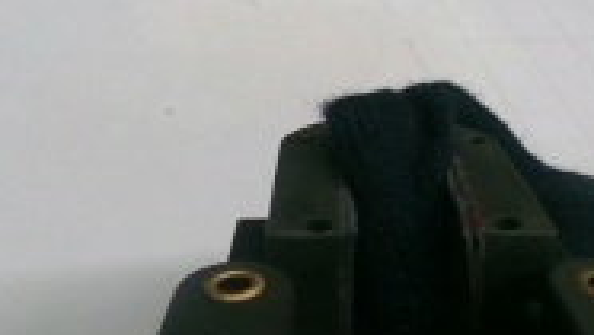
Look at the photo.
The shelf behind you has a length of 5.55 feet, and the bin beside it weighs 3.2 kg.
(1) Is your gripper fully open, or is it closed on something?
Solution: Closed on something
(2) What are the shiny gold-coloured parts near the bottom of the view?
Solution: Metal rings around holes
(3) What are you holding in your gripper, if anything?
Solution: Dark knit fabric
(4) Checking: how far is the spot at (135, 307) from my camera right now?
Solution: Looking through the camera, the spot at (135, 307) is about 188 mm away.
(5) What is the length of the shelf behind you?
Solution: 5.55 feet
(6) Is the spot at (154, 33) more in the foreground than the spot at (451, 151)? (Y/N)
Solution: N
